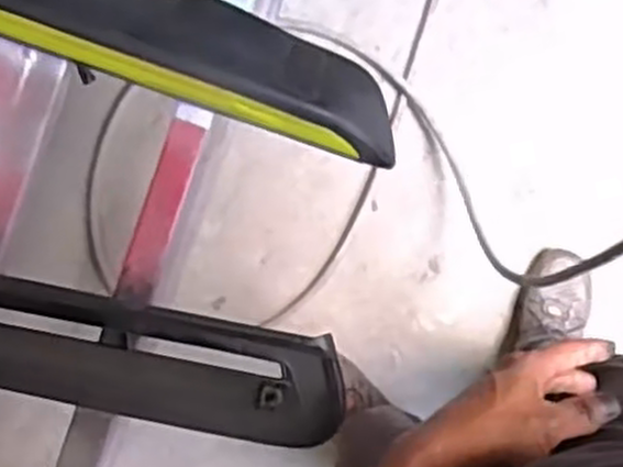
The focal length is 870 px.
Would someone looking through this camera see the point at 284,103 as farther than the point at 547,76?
No

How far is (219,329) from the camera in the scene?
599 millimetres

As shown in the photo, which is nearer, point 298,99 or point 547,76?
point 298,99

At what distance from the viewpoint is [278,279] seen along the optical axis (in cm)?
138.3

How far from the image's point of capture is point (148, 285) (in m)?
0.602

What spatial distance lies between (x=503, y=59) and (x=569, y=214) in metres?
0.274

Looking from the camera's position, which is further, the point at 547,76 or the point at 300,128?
the point at 547,76

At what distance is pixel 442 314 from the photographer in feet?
4.632

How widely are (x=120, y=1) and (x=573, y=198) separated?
3.334 ft

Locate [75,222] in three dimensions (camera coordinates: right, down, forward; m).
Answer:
(-0.373, -0.016, 1.377)

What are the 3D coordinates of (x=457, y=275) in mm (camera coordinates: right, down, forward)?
(235, 68, 1408)

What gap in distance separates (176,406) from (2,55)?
10.52 inches

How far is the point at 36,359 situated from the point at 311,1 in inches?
38.35

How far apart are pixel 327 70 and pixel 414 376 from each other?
87.5 cm

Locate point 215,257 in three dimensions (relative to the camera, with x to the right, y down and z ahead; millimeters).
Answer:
(-150, 39, 1368)

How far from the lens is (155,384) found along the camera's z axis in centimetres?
59.6

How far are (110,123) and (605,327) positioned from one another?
0.866 m

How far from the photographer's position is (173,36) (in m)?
0.578

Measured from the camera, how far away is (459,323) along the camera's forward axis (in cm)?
141.0

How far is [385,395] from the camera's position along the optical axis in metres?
1.397

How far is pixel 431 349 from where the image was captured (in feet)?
4.615
